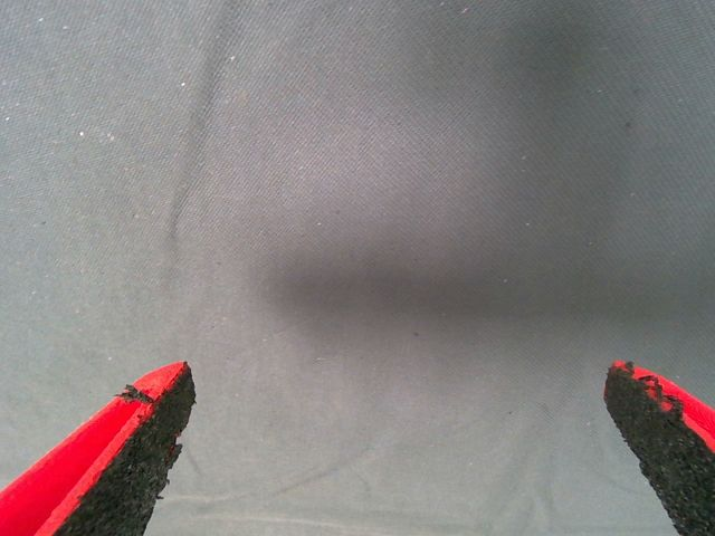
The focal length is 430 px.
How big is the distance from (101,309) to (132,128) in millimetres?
68

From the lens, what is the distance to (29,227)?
0.131 metres

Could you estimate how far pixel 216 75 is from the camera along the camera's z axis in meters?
0.108

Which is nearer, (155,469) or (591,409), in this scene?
(155,469)

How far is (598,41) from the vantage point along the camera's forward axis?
0.103 metres

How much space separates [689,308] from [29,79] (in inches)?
8.24

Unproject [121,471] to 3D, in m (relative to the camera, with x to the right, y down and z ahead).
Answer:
(-0.039, 0.034, 0.068)

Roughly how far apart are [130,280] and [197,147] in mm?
54

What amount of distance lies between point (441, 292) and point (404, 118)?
0.058 metres

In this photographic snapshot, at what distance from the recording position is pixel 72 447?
0.067 m

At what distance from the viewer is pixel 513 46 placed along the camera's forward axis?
103 mm

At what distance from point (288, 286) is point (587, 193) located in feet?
0.313

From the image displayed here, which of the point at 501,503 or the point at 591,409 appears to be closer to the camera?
the point at 591,409

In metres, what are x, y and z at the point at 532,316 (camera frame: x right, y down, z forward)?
(0.058, 0.019, 0.147)

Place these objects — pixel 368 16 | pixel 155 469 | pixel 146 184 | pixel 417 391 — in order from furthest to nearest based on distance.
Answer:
pixel 417 391 → pixel 146 184 → pixel 368 16 → pixel 155 469

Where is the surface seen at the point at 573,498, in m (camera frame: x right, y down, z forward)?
(0.102, 0.116, 0.208)

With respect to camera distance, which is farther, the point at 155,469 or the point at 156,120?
the point at 156,120

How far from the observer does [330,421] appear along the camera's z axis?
0.585ft

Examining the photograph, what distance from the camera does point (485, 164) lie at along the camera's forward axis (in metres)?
0.119

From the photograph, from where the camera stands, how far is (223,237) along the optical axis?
0.434ft

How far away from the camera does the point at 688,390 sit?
6.53 inches

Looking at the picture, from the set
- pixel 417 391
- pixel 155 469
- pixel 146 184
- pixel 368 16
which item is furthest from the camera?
pixel 417 391

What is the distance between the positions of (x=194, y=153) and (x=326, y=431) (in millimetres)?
124
